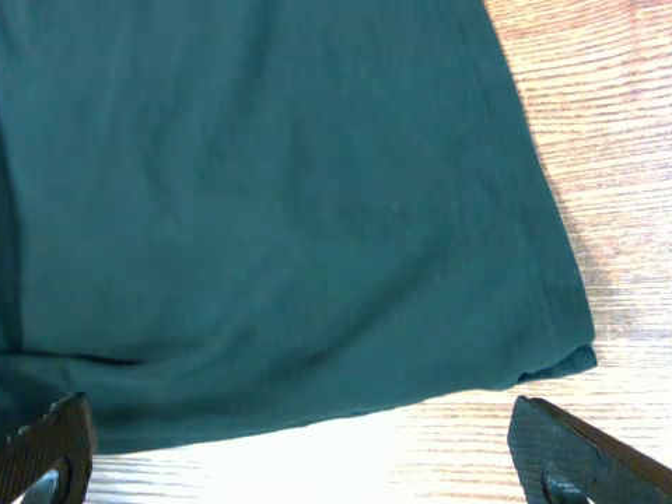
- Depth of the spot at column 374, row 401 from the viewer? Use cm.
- 25.0 cm
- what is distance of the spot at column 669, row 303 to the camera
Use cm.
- 20.4 cm
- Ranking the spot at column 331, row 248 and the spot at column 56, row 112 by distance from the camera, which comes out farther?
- The spot at column 56, row 112
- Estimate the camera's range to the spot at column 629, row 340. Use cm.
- 21.0 cm
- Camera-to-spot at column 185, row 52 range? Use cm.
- 26.2 cm
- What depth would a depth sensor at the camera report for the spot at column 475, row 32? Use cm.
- 21.4 cm
